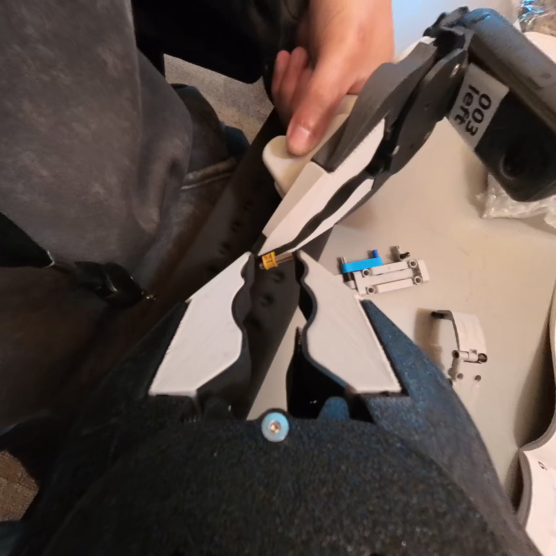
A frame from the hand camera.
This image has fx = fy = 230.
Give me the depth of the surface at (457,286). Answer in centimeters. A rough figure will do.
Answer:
It's roughly 23 cm from the lens.
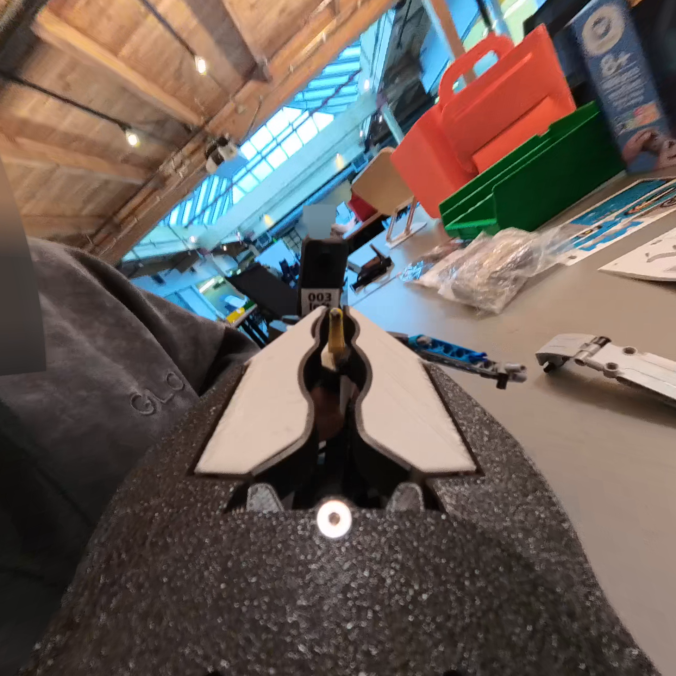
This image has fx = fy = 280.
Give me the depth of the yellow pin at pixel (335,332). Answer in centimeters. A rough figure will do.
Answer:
It's roughly 14 cm from the lens.
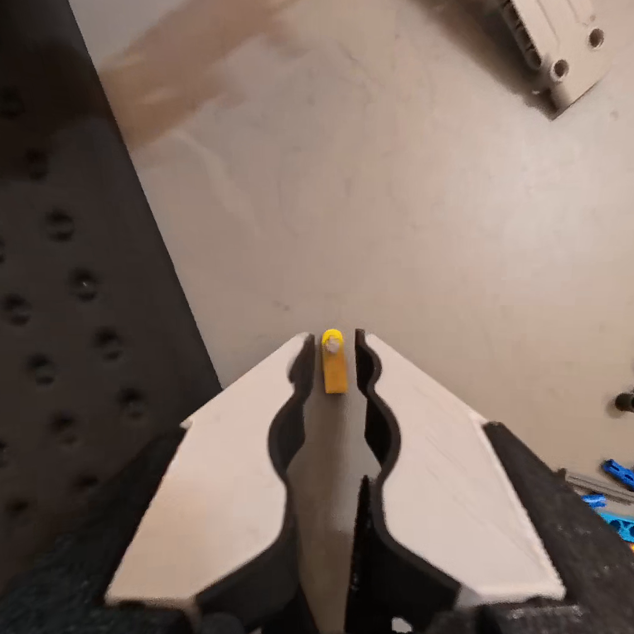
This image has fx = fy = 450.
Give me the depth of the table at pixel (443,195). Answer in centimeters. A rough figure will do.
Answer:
It's roughly 18 cm from the lens.
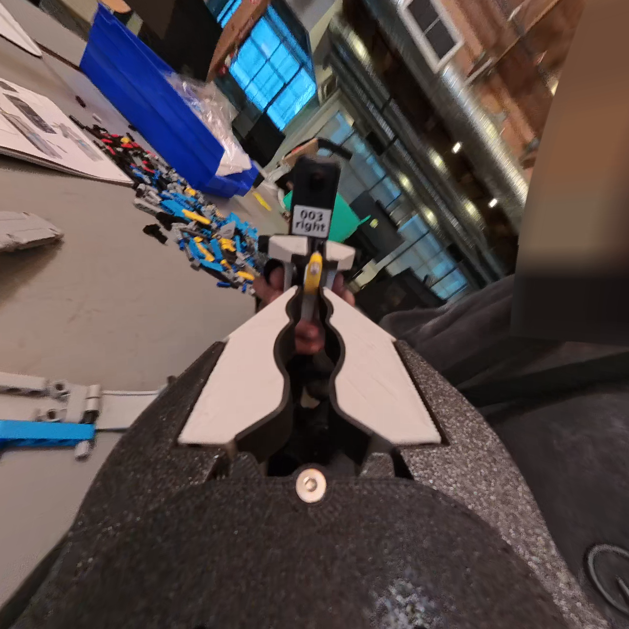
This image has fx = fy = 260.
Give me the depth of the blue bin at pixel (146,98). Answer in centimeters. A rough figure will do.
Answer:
It's roughly 46 cm from the lens.
